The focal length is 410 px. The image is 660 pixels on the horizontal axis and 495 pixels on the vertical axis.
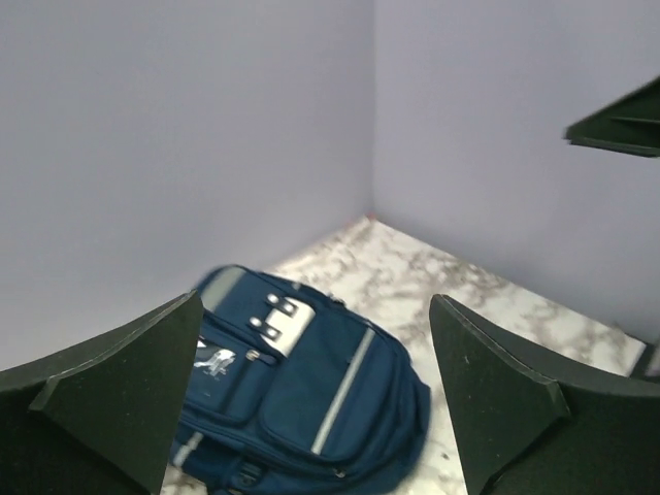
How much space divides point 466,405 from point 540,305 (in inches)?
33.79

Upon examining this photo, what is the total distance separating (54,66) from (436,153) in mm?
770

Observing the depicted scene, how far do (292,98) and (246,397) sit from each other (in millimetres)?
608

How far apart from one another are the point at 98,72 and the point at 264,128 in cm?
32.1

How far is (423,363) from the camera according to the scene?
29.27 inches

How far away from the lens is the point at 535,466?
0.07 metres

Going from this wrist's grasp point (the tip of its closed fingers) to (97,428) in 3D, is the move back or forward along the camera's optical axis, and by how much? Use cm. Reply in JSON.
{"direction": "back", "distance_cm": 6.6}

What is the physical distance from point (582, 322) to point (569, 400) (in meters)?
0.90

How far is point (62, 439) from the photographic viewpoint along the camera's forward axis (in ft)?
0.24

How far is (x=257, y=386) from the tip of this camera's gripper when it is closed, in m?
0.49

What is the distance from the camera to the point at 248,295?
2.331 feet

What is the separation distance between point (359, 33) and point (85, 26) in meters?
0.57

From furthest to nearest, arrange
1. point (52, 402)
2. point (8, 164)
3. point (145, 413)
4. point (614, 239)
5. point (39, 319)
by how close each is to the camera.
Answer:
point (614, 239) → point (39, 319) → point (8, 164) → point (145, 413) → point (52, 402)

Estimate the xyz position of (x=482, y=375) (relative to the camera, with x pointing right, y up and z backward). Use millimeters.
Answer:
(36, -30, -98)

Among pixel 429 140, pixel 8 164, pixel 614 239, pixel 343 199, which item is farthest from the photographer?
pixel 343 199

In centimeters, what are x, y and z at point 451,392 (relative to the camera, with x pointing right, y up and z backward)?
(3.6, -4.3, -12.5)

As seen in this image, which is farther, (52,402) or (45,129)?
(45,129)

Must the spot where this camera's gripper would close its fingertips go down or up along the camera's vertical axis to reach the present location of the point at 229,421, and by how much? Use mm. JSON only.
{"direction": "down", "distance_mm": 217}

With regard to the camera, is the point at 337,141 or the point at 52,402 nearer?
the point at 52,402

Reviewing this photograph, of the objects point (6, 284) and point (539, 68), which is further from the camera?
point (539, 68)

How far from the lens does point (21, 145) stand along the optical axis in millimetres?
570

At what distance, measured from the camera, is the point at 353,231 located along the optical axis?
1135mm

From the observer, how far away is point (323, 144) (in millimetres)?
979

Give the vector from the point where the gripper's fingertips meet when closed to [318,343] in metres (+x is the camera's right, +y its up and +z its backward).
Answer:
(-0.018, -0.131, -0.516)

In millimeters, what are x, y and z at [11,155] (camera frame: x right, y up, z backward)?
(-457, 138, -567)

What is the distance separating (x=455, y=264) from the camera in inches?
39.13

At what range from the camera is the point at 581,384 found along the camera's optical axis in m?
0.07
